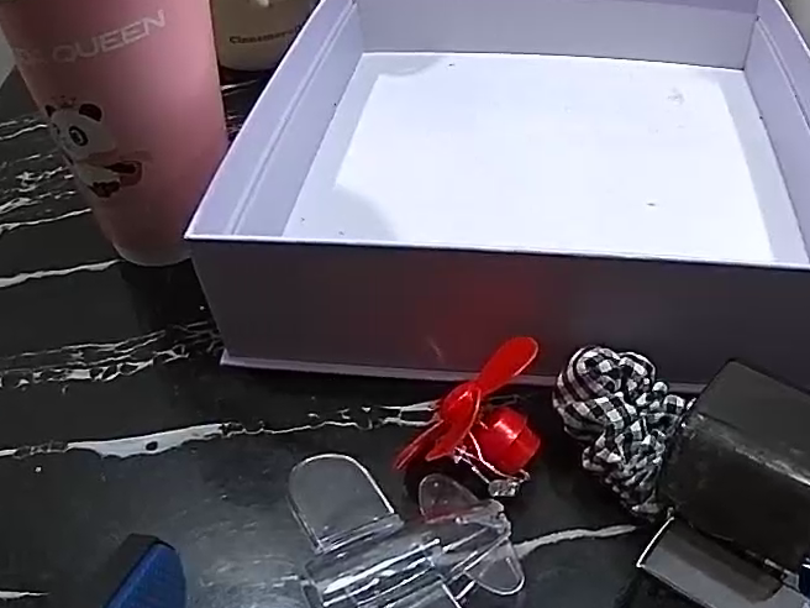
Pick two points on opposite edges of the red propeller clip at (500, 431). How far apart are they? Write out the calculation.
True size ≈ 3.0 cm
Edge pixels: (450, 392), (532, 456)
Size in pixels = sqrt((532 - 450)^2 + (456 - 392)^2) = 104 px
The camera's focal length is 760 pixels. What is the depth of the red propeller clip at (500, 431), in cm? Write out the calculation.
Depth = focal length * true size / size in pixels = 760 * 3.0 / 104 = 21.9 cm
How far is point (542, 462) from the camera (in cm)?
23.1
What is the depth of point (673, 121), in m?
0.350
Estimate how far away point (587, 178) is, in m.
0.319
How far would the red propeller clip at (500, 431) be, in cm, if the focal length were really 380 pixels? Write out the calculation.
Depth = focal length * true size / size in pixels = 380 * 3.0 / 104 = 11.0 cm
